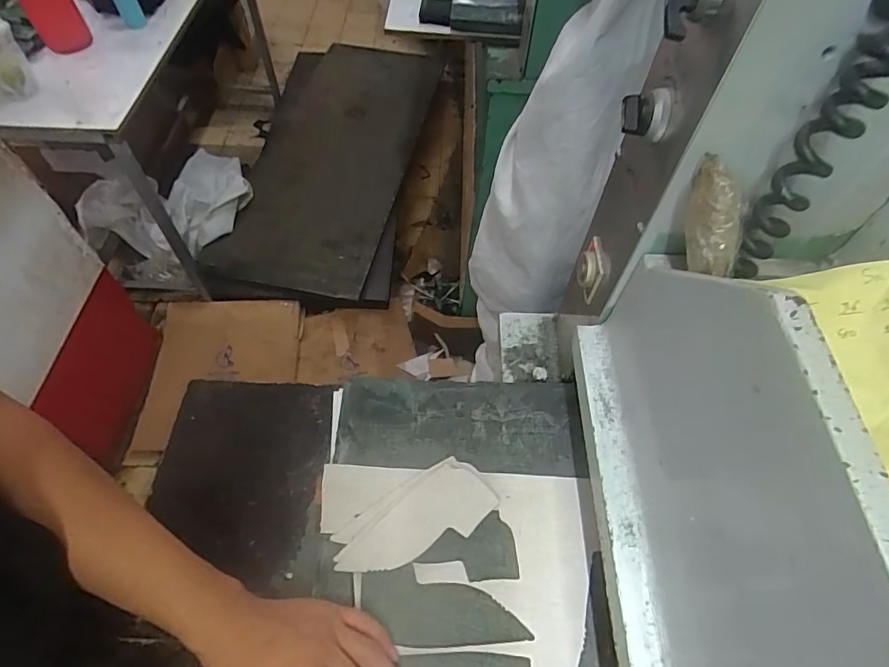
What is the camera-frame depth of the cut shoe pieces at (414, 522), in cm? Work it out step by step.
Opposite edges: (334, 569), (493, 489)
Real size across the view ≈ 16.2 cm
Apparent size = √((493 − 334)² + (569 − 489)²) = 178 px
Focal length ≈ 490 px
Distance = focal length × real size ÷ apparent size = 490 × 16.2 ÷ 178 = 44.6 cm
